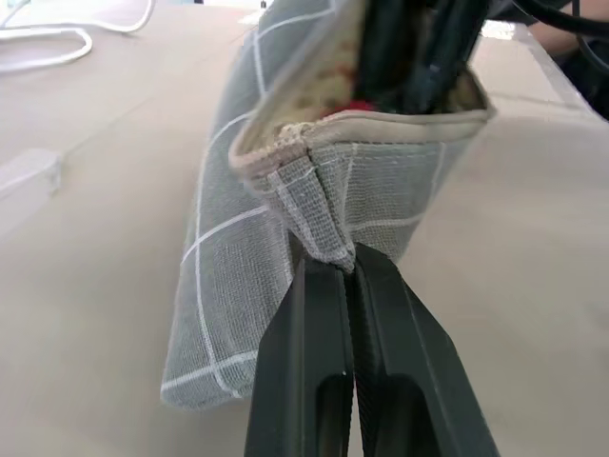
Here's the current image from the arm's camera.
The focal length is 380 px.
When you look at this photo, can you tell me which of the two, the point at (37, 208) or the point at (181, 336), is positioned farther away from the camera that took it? the point at (37, 208)
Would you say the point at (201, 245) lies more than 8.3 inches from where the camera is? no
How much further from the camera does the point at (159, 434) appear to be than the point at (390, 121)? 1.3 inches
